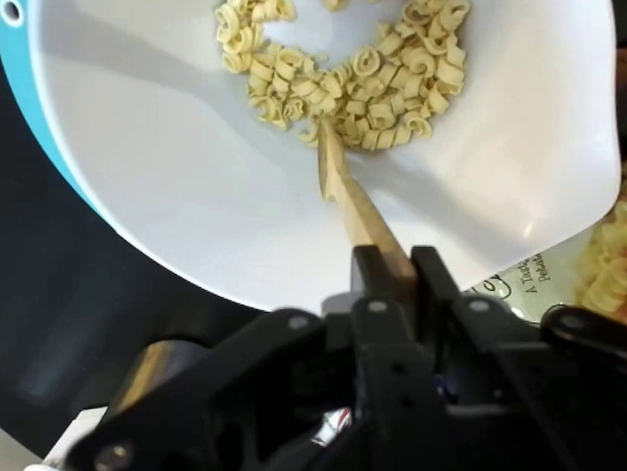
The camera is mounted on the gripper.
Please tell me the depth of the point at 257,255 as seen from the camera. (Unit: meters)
About 0.388 m.
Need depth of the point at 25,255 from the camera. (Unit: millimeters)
Estimated at 594 mm.
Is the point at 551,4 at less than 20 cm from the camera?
no
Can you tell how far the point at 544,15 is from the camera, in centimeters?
Estimated at 28.1 cm.
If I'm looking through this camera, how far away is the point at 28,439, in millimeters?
It's about 786 mm away.
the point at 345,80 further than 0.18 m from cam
yes
